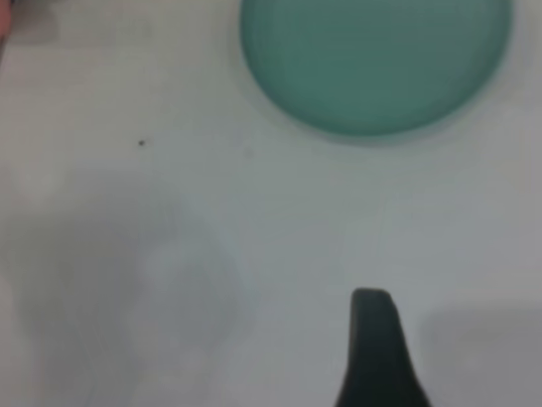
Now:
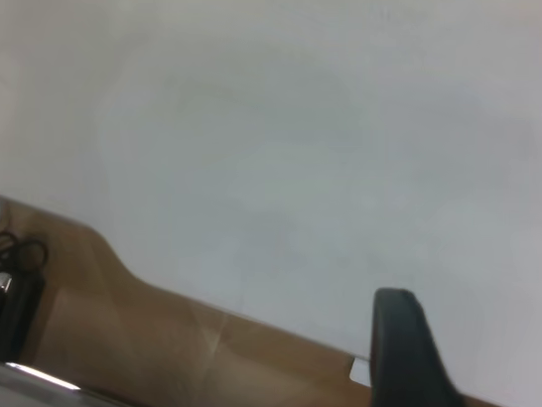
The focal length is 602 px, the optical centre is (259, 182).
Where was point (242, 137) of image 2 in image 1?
[272, 373]
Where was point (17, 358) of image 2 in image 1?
out of view
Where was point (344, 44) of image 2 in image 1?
[368, 254]
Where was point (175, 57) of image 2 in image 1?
[195, 285]
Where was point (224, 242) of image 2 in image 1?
out of view
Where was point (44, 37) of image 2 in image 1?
[69, 277]
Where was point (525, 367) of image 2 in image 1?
out of view
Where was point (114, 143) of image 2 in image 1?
[146, 389]
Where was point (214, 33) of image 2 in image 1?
[232, 254]
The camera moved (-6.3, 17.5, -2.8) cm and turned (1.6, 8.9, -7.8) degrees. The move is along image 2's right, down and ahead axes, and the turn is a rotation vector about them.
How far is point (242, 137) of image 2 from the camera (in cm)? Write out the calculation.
Same point in image 1: (272, 373)
Lens distortion: small
Corrected for the turn = (272, 373) rotated by (-1.6, -8.9, 7.8) degrees = (150, 388)
Disparity in y = 388 - 137 = 251 px
Pixels from centre = 388 - 182 = 206 px
Depth = (focal length * move down - pixels from centre * move ahead) / disparity = (602 * 17.5 - 206 * (-2.8)) / 251 = (10535 - (-576.8)) / 251 = 11111.8 / 251 = 44.3 cm
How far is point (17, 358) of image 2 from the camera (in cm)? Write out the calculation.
Same point in image 1: out of view, so can't triangulate
Depth: about 138.1 cm
